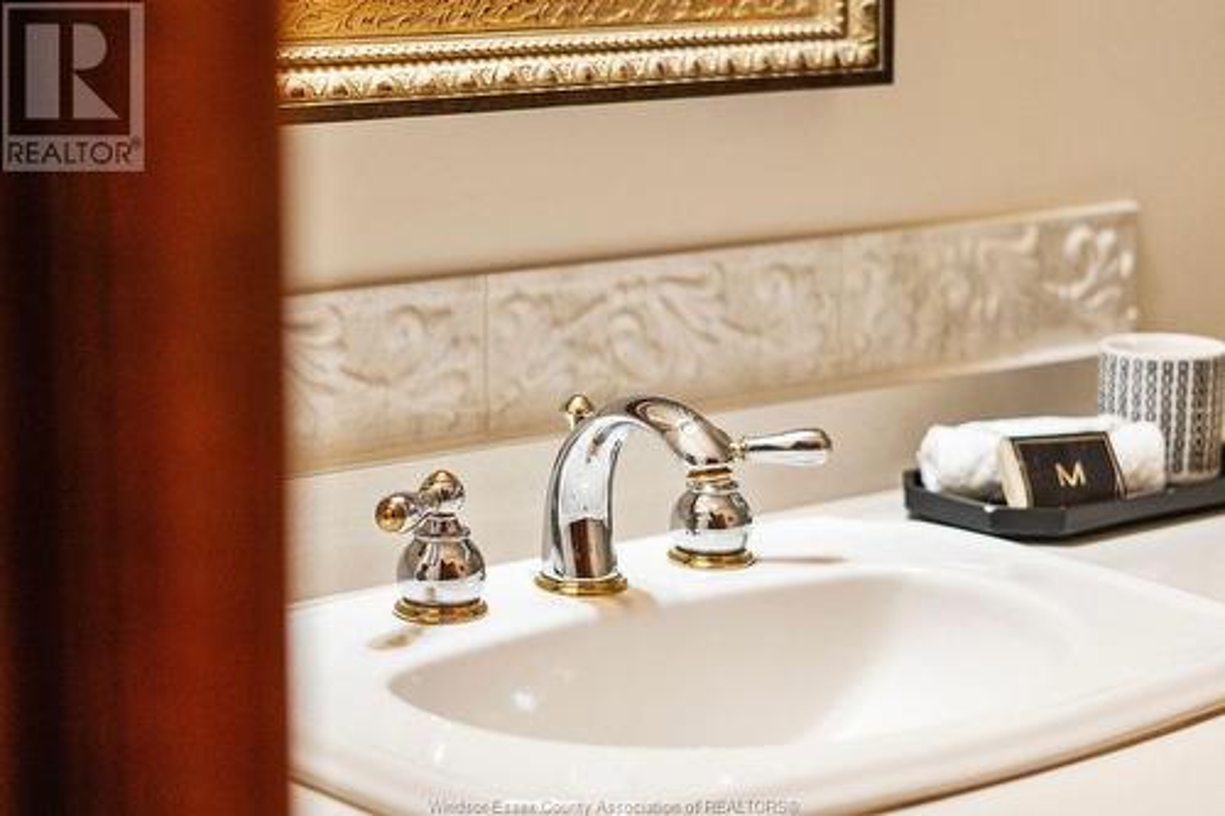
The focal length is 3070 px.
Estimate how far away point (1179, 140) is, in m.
2.43
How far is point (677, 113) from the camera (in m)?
2.07
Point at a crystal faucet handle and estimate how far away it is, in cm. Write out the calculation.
Position in the image: (434, 552)
Edges: (422, 483), (449, 621)
Apparent span = sqrt((449 - 422)**2 + (621 - 483)**2) = 141 px
True span ~ 8.3 cm
Distance from the camera = focal length * true span / apparent span = 3070 * 8.3 / 141 = 180.7 cm
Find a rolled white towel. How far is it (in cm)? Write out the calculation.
Position in the image: (981, 452)
Edges: (919, 457), (1164, 447)
Apparent span = sqrt((1164 - 919)**2 + (457 - 447)**2) = 245 px
True span ~ 16.7 cm
Distance from the camera = focal length * true span / apparent span = 3070 * 16.7 / 245 = 209.3 cm
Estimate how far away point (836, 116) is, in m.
2.17
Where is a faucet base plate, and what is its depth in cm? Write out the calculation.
Position in the image: (581, 586)
Edges: (537, 584), (628, 584)
Apparent span = 628 - 537 = 91 px
True span ~ 5.5 cm
Distance from the camera = focal length * true span / apparent span = 3070 * 5.5 / 91 = 185.5 cm
